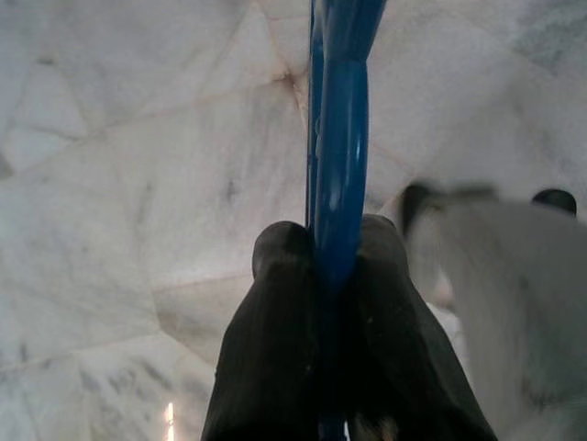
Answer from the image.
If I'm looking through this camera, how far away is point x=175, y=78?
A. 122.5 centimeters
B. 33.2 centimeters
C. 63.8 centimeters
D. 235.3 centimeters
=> C
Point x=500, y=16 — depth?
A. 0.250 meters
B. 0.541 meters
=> B
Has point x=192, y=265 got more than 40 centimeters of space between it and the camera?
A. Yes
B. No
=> A
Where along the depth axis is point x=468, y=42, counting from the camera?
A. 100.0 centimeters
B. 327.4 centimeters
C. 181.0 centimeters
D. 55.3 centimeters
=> D
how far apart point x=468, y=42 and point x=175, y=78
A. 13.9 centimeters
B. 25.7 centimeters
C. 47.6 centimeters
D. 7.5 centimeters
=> C
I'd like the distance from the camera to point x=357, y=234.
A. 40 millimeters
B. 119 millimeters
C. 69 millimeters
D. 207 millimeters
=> C
